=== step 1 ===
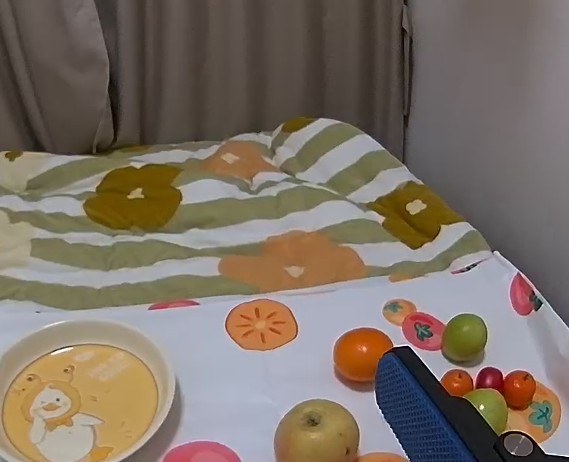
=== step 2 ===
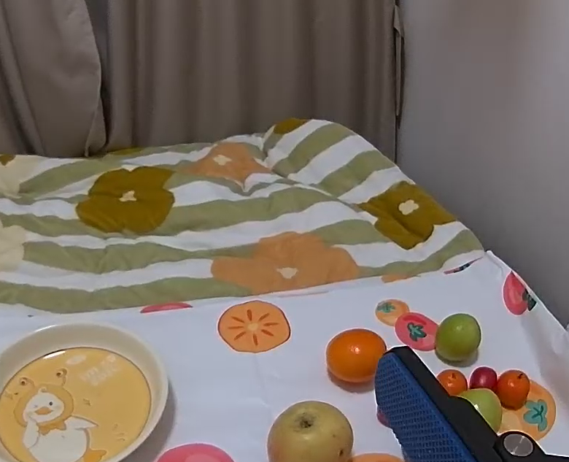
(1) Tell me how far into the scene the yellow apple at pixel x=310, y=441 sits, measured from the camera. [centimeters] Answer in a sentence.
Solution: By my estimate, the yellow apple at pixel x=310, y=441 is 31.7 centimeters from the camera.
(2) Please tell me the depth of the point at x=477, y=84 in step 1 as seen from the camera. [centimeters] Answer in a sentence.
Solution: By my estimate, the point at x=477, y=84 in step 1 is 116.8 centimeters from the camera.
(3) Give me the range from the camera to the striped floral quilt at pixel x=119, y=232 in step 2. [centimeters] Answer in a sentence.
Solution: The z-distance from the camera to the striped floral quilt at pixel x=119, y=232 in step 2 is 99.0 centimeters.
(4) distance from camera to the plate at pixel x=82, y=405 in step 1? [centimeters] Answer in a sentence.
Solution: The distance from the camera to the plate at pixel x=82, y=405 in step 1 is 37.7 centimeters.
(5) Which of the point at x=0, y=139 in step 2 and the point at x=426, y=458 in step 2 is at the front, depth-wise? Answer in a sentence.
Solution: Of the point at x=0, y=139 in step 2 and the point at x=426, y=458 in step 2, the lower depth value goes to the point at x=426, y=458 in step 2.
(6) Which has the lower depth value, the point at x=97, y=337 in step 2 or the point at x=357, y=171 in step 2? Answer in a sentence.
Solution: The nearer to the camera, of the point at x=97, y=337 in step 2 and the point at x=357, y=171 in step 2, is the point at x=97, y=337 in step 2.
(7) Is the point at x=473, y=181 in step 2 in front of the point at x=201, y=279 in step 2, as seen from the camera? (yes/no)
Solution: no
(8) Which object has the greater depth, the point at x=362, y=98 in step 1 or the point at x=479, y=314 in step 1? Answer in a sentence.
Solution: Between the point at x=362, y=98 in step 1 and the point at x=479, y=314 in step 1, the object deeper in the scene is the point at x=362, y=98 in step 1.
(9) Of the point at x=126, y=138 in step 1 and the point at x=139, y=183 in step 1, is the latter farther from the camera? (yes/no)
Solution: no
